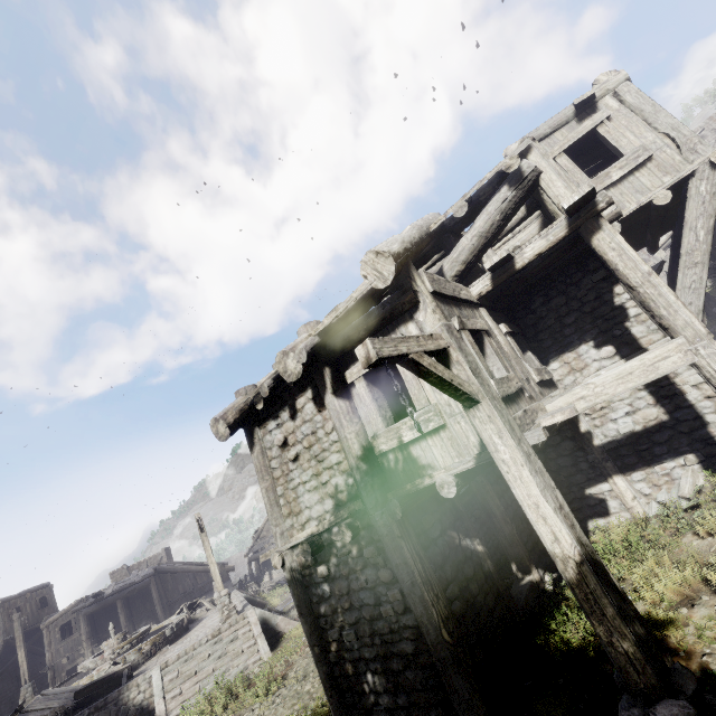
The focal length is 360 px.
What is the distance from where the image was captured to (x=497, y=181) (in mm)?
9062

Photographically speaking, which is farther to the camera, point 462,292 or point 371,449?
point 462,292

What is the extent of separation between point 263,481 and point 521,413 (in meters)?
5.19

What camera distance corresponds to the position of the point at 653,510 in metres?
7.34

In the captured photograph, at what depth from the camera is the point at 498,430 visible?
3.53m

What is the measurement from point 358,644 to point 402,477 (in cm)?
300

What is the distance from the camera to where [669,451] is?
7.26m

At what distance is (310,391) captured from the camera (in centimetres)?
684

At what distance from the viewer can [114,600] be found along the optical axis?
1062 inches

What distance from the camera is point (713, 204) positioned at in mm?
6895

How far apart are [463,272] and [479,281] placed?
0.44 meters

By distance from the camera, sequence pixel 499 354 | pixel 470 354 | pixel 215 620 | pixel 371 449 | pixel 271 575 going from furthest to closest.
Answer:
pixel 271 575
pixel 215 620
pixel 499 354
pixel 371 449
pixel 470 354

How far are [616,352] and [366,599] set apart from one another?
7114 millimetres

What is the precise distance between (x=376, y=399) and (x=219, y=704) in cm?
1214

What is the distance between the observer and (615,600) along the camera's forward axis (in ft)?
10.0

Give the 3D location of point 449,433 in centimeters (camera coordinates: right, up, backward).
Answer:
(133, -110, -522)

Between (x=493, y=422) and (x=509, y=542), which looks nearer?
(x=493, y=422)

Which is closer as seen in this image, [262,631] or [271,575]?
[262,631]

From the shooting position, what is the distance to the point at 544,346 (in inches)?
340

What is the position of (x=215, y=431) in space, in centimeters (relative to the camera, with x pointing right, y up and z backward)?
(-298, -153, -747)

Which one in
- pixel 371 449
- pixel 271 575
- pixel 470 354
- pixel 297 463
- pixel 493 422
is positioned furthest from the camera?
pixel 271 575

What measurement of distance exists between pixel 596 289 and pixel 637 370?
2954mm

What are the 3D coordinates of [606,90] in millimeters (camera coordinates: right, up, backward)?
(5446, 5862, -7832)
